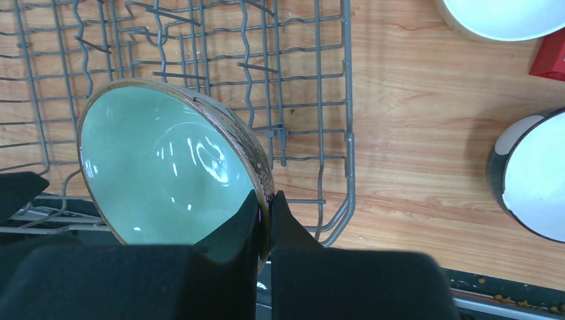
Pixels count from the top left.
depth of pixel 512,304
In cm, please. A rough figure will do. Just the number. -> 31
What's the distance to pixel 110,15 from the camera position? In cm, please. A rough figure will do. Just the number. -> 35
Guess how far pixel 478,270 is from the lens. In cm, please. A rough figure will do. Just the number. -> 31
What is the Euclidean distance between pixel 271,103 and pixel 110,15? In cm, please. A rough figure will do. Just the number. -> 23
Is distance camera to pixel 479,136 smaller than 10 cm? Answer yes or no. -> no
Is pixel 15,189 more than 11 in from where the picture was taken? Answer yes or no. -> no
